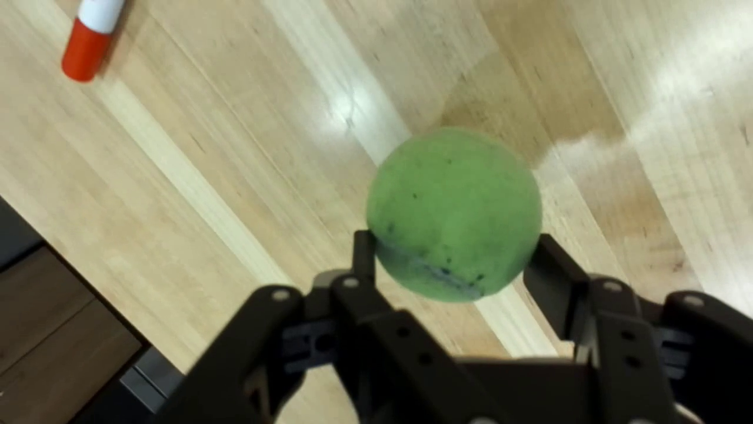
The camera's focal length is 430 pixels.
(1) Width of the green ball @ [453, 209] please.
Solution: 61 mm.
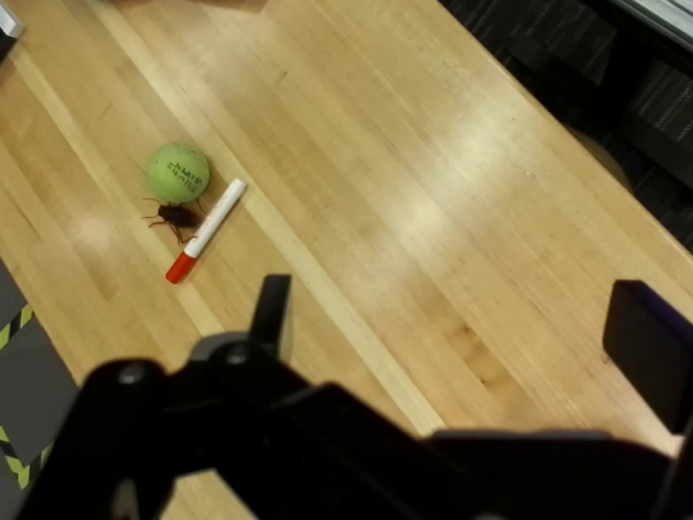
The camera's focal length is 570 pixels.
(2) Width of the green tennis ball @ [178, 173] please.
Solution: 61 mm.
